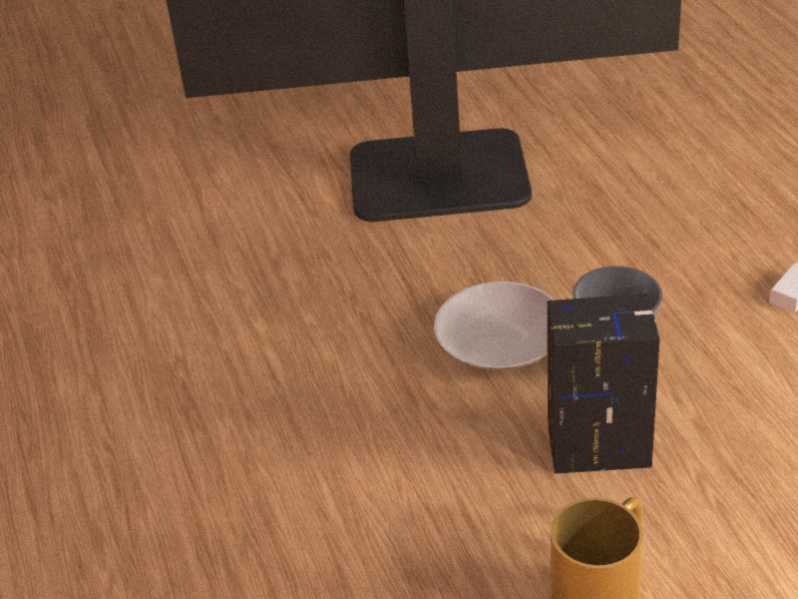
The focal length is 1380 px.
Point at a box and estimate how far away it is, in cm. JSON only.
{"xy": [601, 382], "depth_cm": 126.5}
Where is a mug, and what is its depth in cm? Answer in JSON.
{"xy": [597, 544], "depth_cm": 122.4}
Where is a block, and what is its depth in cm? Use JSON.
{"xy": [786, 291], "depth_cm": 149.5}
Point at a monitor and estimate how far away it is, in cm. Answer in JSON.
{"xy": [431, 61], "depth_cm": 160.5}
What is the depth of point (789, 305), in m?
1.495
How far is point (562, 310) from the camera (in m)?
1.270
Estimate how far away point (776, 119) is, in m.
1.788
